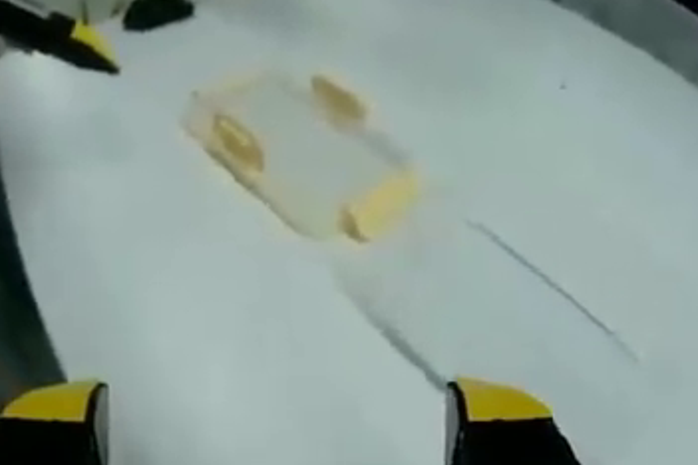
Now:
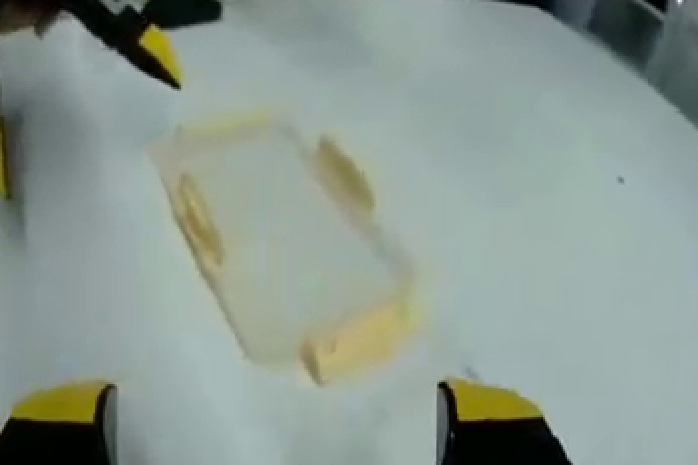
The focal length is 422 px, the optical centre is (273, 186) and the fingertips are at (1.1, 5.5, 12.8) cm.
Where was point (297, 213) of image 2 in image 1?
[307, 133]
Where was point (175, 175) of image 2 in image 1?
[207, 120]
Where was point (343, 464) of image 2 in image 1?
[395, 293]
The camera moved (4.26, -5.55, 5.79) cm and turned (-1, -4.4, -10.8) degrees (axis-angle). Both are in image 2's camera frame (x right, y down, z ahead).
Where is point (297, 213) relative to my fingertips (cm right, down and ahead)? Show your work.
Match in image 1: (307, 133)
Lens distortion: small
With the camera's turn undone = (307, 133) rotated by (1, 4.4, 10.8) degrees = (350, 135)
Parallax in y = 135 - 213 = -78 px
Pixels from centre = 135 - 186 = -51 px
Depth = (focal length * move down - pixels from centre * move ahead) / parallax = (422 * (-5.55) - (-51) * 5.79) / (-78) = (-2342.1 - (-295.29)) / (-78) = -2046.81 / (-78) = 26.2 cm
Right of the camera = (x - centre x) * depth / focal length = (297 - 273) * 26.2 / 422 = 1.5 cm
Down from the camera = (y - centre y) * depth / focal length = (213 - 186) * 26.2 / 422 = 1.7 cm
From the fingertips = (right, down, depth) - fingertips = (1.5, 1.7, 26.2) - (1.1, 5.5, 12.8) = (0.4, -3.8, 13.4) cm
Between the fingers? no
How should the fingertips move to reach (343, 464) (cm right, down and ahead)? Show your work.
Match in image 1: (395, 293)
Lens distortion: too large to triangulate
Estimated depth ~ 15.8 cm
Right of the camera ~ 3.1 cm
Down from the camera ~ 12.5 cm
From the fingertips = (right, down, depth) - fingertips = (3.1, 12.5, 15.8) - (1.1, 5.5, 12.8) = (2.0, 7.0, 3.0) cm
Between the fingers? no
